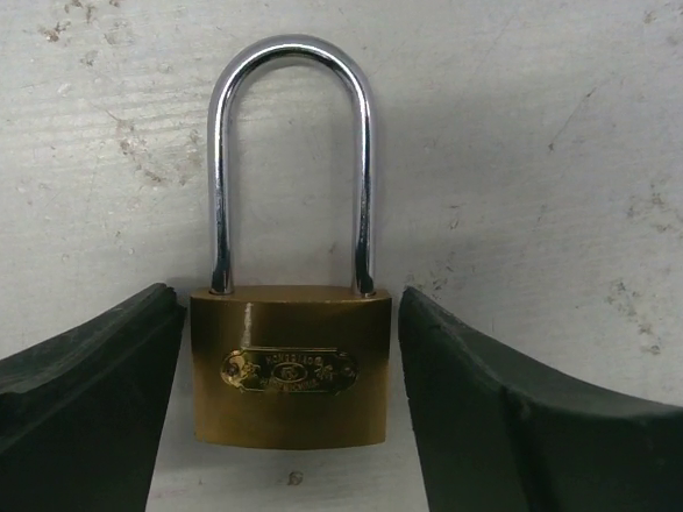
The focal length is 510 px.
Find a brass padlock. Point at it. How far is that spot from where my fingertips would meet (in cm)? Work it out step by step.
Where the fingertips would meet: pixel (284, 296), depth ≈ 14.9 cm
Brass padlock: pixel (289, 340), depth ≈ 13.3 cm
Ahead = object depth - fingertip depth = 13.3 - 14.9 = -1.6 cm
Right of the fingertips ≈ 0.2 cm
Down from the fingertips ≈ 1.0 cm
Total distance = √(ahead² + right² + down²) = √((-1.6)² + 0.2² + 1.0²) = 1.9 cm
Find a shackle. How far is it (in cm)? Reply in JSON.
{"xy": [303, 47], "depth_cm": 14.0}
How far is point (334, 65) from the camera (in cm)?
14.2
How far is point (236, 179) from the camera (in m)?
0.15
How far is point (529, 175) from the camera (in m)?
0.15
